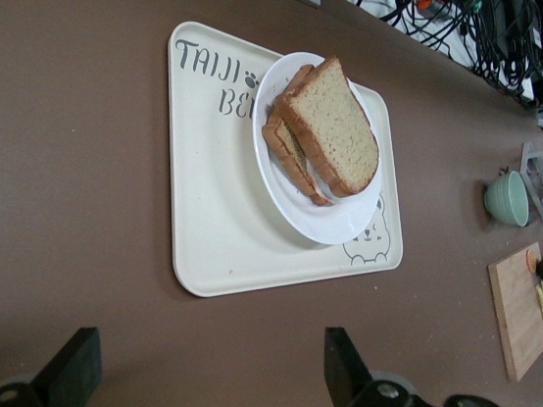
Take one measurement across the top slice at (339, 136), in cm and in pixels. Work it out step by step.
Actual span ≈ 13.8 cm
Edge pixels: (306, 81), (368, 184)
Apparent span = sqrt((368 - 306)^2 + (184 - 81)^2) = 120 px
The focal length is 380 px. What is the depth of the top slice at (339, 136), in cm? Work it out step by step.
Distance = focal length * actual span / apparent span = 380 * 13.8 / 120 = 43.7 cm
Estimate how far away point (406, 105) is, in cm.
66.3
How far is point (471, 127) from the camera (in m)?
0.856
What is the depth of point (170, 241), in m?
0.335
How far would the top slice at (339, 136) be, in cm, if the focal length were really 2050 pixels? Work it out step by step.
Distance = focal length * actual span / apparent span = 2050 * 13.8 / 120 = 235.8 cm
